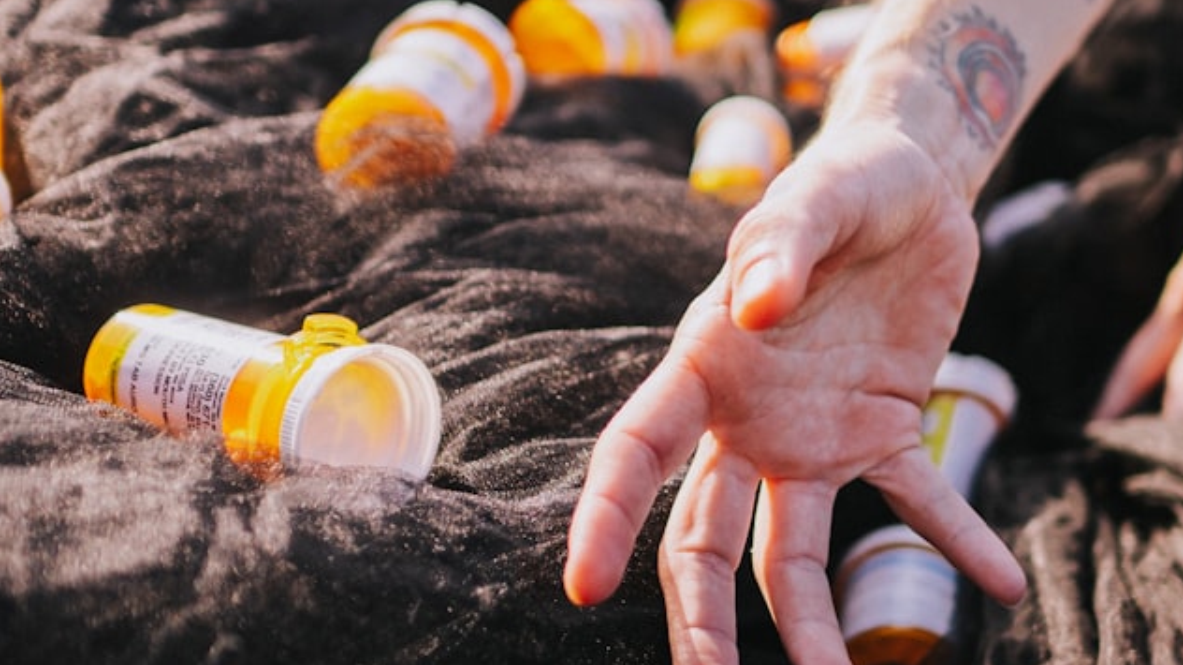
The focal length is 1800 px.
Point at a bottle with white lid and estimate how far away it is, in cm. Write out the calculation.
Location: (270, 390)
Endpoints: (90, 353), (438, 424)
Apparent size = sqrt((438 - 90)**2 + (424 - 353)**2) = 355 px
True size ~ 8.0 cm
Distance from the camera = focal length * true size / apparent size = 1800 * 8.0 / 355 = 40.6 cm
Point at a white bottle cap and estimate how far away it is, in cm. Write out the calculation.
Location: (364, 413)
Endpoints: (285, 414), (440, 411)
Apparent size = sqrt((440 - 285)**2 + (414 - 411)**2) = 155 px
True size ~ 3.5 cm
Distance from the camera = focal length * true size / apparent size = 1800 * 3.5 / 155 = 40.6 cm
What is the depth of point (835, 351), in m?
0.407
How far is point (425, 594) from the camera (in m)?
0.361
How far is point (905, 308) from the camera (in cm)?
42.5
